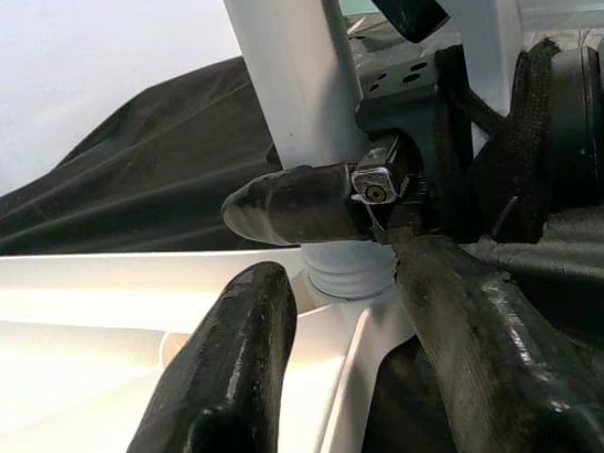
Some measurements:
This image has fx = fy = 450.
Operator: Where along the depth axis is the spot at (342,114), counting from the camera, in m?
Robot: Its depth is about 0.14 m.
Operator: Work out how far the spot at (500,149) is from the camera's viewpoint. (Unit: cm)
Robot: Maybe 11 cm.
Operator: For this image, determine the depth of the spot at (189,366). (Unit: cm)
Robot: Roughly 6 cm from the viewpoint.
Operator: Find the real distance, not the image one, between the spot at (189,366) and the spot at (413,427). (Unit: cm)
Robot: It comes to 12 cm.
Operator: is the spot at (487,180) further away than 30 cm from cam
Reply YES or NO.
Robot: NO
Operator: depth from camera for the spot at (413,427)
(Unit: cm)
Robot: 16 cm, roughly.
